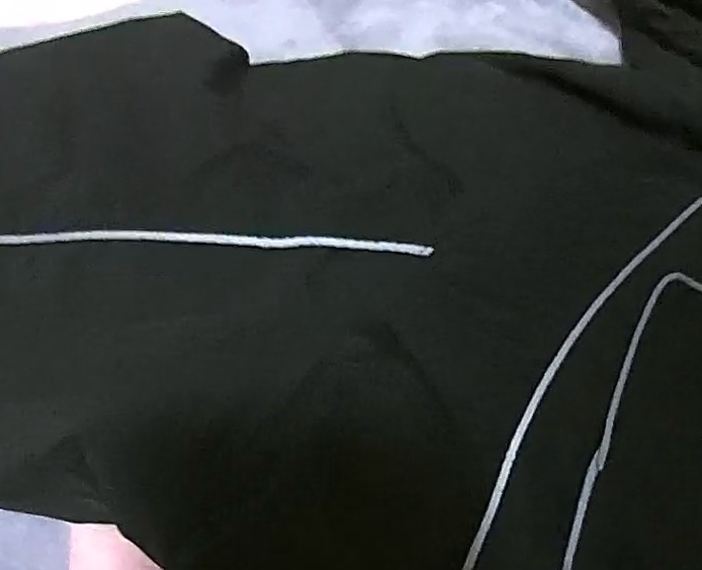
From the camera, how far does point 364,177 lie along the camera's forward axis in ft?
0.793

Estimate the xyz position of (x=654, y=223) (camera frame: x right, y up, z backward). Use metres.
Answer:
(0.131, 0.032, -0.254)

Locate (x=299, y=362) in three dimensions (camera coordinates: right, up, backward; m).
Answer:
(-0.016, -0.024, -0.194)

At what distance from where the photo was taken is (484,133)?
0.877 feet

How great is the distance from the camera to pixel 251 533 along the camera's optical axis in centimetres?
16.6

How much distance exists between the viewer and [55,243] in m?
0.211

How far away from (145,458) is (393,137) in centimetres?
15.8

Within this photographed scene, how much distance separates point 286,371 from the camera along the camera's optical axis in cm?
19.2

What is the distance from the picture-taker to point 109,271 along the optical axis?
0.676 ft

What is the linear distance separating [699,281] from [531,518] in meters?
0.138

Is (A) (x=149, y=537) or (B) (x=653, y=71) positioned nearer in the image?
(A) (x=149, y=537)

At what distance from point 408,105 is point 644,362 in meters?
0.148

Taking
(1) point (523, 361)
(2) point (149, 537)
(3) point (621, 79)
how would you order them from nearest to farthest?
(2) point (149, 537) → (1) point (523, 361) → (3) point (621, 79)

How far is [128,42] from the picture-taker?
261mm

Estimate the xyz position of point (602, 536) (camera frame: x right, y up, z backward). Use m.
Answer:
(0.080, -0.078, -0.176)

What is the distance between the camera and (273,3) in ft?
1.118

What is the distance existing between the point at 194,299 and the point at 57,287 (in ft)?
0.167

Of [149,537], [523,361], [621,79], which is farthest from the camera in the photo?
[621,79]

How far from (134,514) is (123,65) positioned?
0.621ft

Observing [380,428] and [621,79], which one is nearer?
[380,428]

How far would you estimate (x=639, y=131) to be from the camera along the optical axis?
290 millimetres

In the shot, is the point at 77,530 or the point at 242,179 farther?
the point at 242,179
